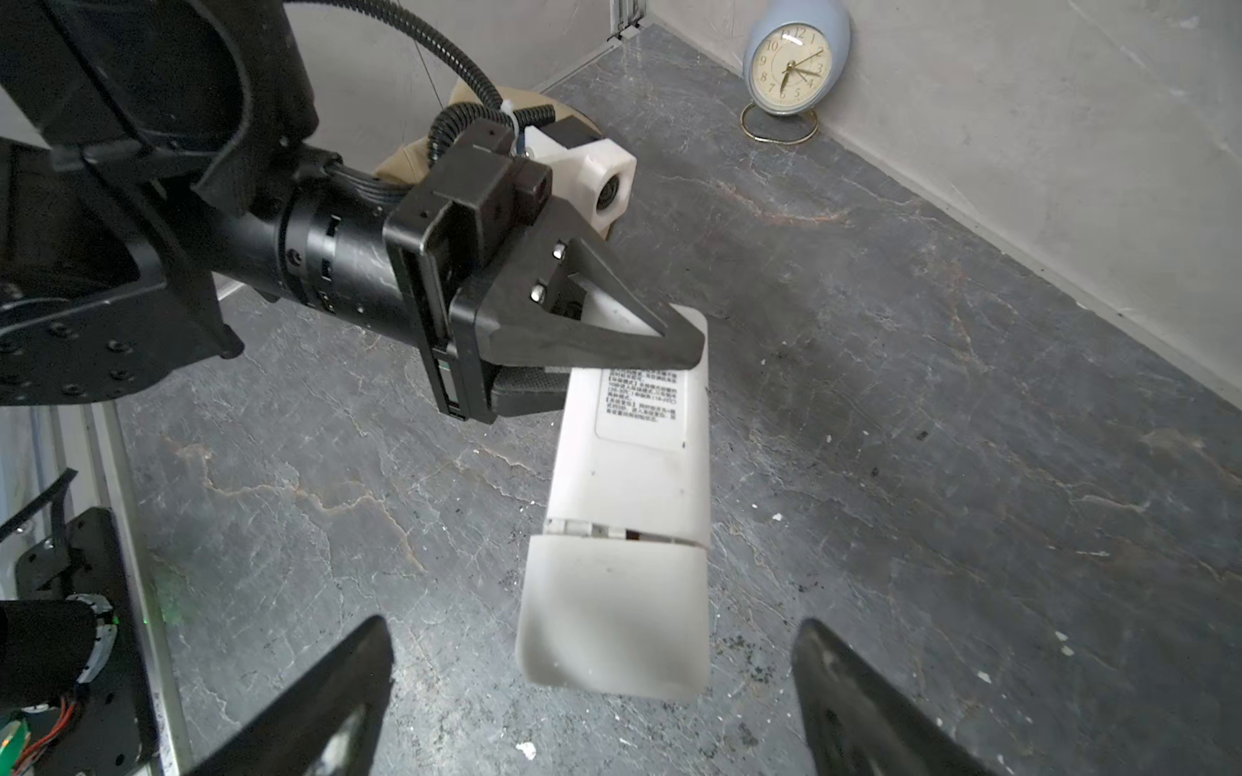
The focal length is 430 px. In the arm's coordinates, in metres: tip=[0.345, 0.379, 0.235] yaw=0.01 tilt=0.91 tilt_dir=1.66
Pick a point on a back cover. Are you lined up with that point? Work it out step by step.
Back cover: at (615, 618)
Going straight down, the gripper lands at: (599, 632)
Gap right in the image: about 0.004 m
Gap up in the image: about 0.004 m
Image right, in the arm's axes = (cos(yaw), sin(yaw)) = (cos(0.01), sin(0.01)) = (1.000, 0.010)
Image up, in the arm's axes = (-sin(yaw), cos(yaw)) = (-0.010, 1.000)
Move = gap right * image right + gap up * image up = 0.004 * (1.000, 0.010) + 0.004 * (-0.010, 1.000) = (0.004, 0.004) m
Target = tip + move = (0.345, 0.379) + (0.004, 0.004) = (0.349, 0.383) m
Length of the move = sqrt(0.004^2 + 0.004^2) = 0.006 m
Lined up (within 0.02 m)? 0.006 < 0.02, so yes
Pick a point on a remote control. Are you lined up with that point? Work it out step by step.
Remote control: at (631, 471)
Going straight down, the gripper lands at: (599, 632)
Gap right in the image: about 0.010 m
Gap up in the image: about 0.044 m
Image right, in the arm's axes = (cos(yaw), sin(yaw)) = (cos(0.01), sin(0.01)) = (1.000, 0.010)
Image up, in the arm's axes = (-sin(yaw), cos(yaw)) = (-0.010, 1.000)
Move = gap right * image right + gap up * image up = 0.010 * (1.000, 0.010) + 0.044 * (-0.010, 1.000) = (0.010, 0.044) m
Target = tip + move = (0.345, 0.379) + (0.010, 0.044) = (0.355, 0.423) m
Length of the move = sqrt(0.010^2 + 0.044^2) = 0.045 m
Lined up (within 0.02 m)? 0.045 >= 0.02, so no
